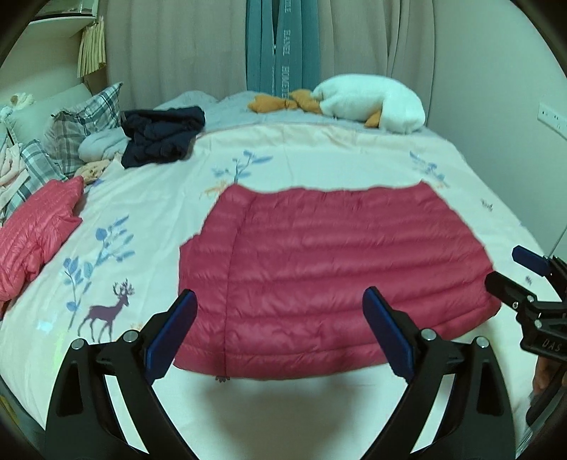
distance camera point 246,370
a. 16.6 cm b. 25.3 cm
a. 16.6 cm
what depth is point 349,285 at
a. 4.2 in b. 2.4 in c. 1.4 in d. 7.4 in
d. 7.4 in
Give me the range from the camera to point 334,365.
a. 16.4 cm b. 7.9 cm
a. 16.4 cm
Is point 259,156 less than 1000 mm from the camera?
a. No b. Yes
b. Yes
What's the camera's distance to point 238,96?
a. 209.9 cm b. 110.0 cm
b. 110.0 cm
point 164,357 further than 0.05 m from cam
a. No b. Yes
b. Yes
